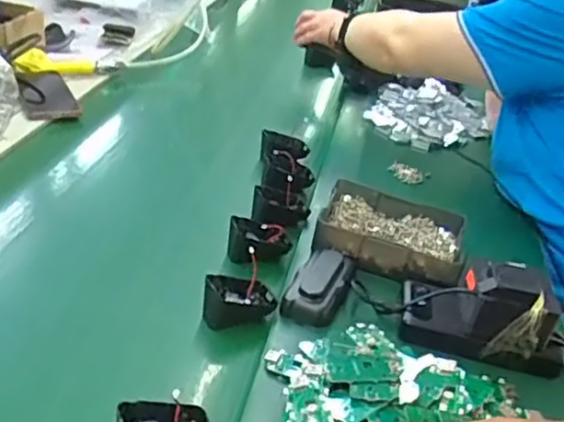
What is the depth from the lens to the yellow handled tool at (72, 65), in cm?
106.9
